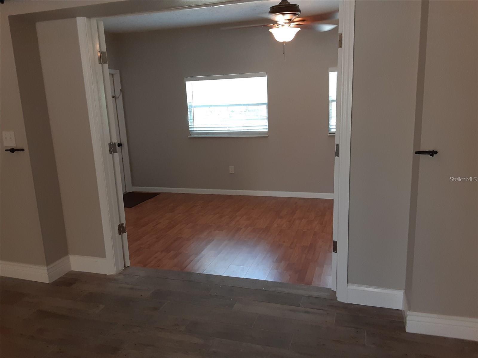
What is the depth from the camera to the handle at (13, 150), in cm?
274.4
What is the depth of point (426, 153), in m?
1.915
